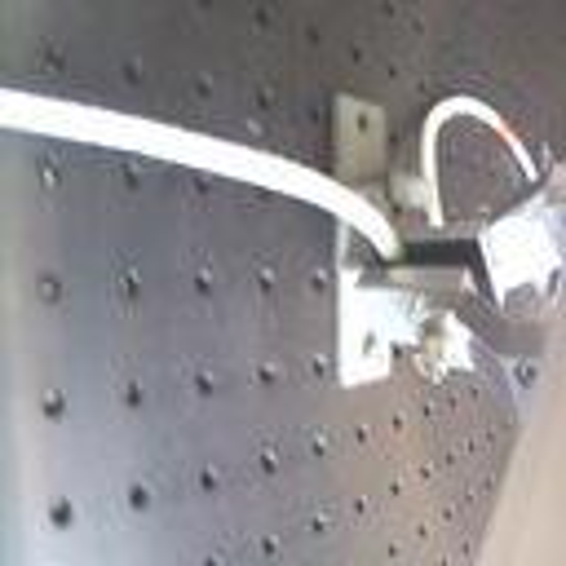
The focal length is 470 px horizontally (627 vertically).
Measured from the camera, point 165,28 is 0.14 m away.
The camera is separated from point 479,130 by 0.26 m.
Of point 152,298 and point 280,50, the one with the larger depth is point 280,50.
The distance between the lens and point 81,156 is 0.12 m.
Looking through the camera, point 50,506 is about 0.12 m away.
